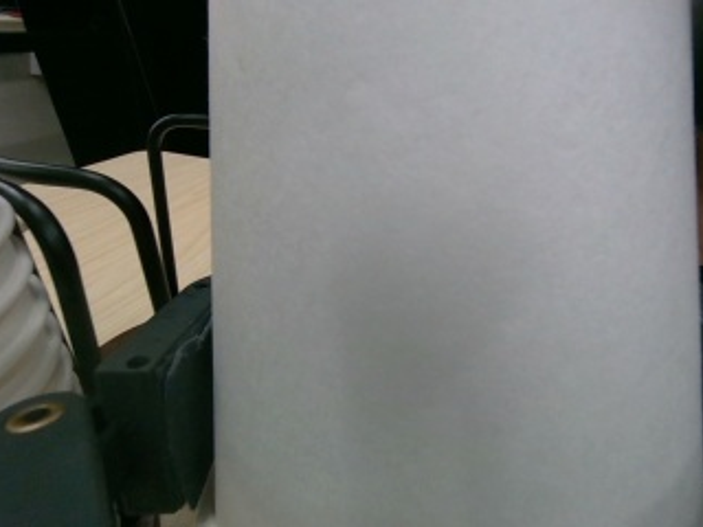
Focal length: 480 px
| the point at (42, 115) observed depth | 1482 mm. |
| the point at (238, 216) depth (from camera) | 63 mm. |
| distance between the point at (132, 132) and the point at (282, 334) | 1570 mm. |
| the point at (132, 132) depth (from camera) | 1445 mm. |
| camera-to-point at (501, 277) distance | 51 mm. |
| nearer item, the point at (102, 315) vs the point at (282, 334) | The point at (282, 334). |
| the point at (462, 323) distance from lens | 52 mm. |
